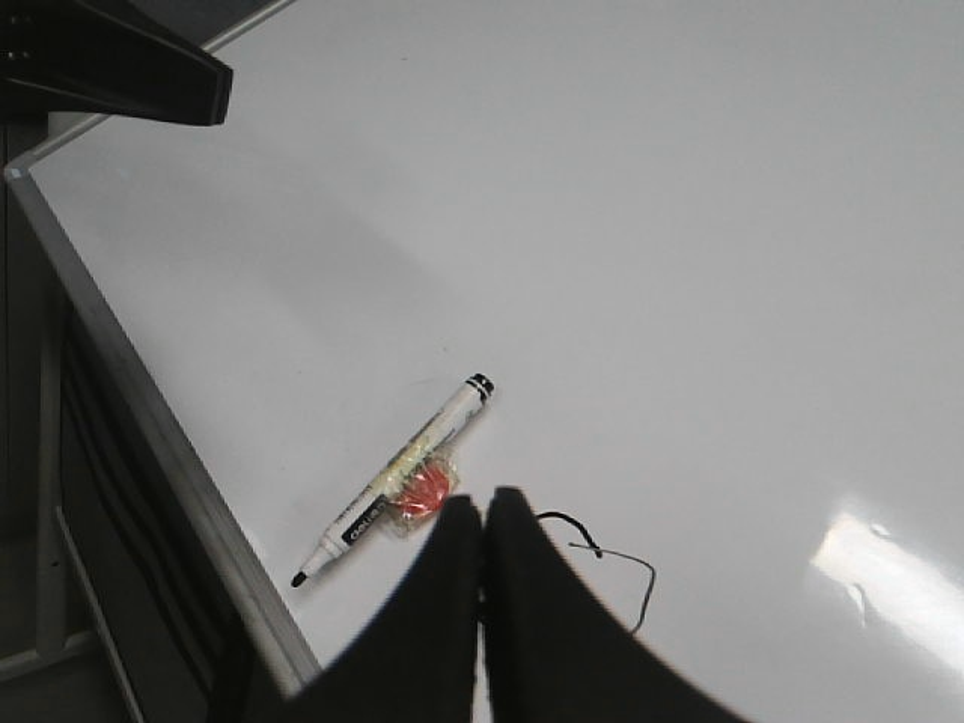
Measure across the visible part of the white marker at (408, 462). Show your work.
Physical size ≈ 14.1 cm
Edge pixels: (294, 586), (487, 379)
Size in the image = sqrt((487 - 294)^2 + (586 - 379)^2) = 283 px
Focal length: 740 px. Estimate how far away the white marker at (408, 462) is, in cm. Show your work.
Depth = focal length * physical size / size in the image = 740 * 14.1 / 283 = 36.9 cm
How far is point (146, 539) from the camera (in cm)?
61.2
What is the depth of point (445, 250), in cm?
47.9
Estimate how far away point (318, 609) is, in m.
0.361
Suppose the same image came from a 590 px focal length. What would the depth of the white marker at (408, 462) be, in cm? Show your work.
Depth = focal length * physical size / size in the image = 590 * 14.1 / 283 = 29.4 cm
